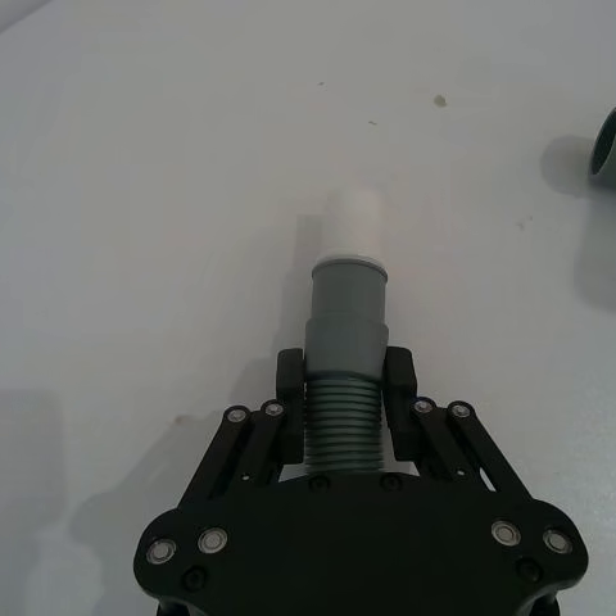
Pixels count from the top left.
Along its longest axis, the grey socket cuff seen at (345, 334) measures 4 centimetres.
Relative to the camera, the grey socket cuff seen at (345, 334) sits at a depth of 16 centimetres.
